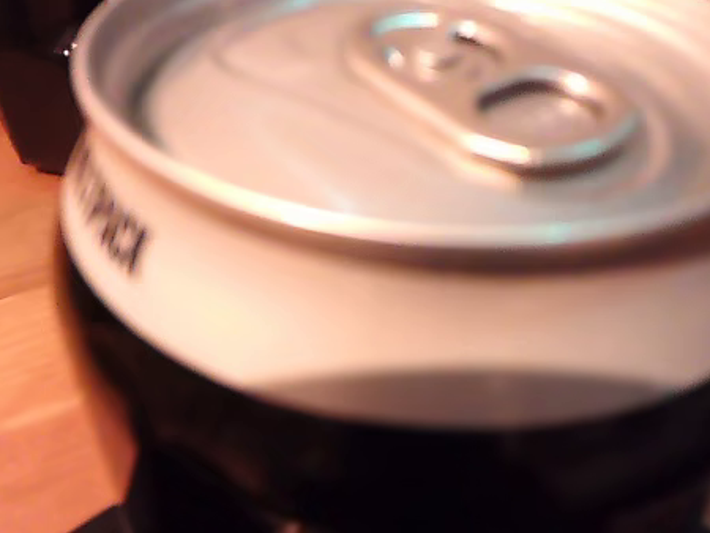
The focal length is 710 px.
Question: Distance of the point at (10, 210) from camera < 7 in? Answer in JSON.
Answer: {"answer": false}

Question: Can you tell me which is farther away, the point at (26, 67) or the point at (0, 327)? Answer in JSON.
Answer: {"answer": "point at (26, 67)"}

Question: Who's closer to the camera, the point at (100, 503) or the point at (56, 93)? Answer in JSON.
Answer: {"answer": "point at (100, 503)"}

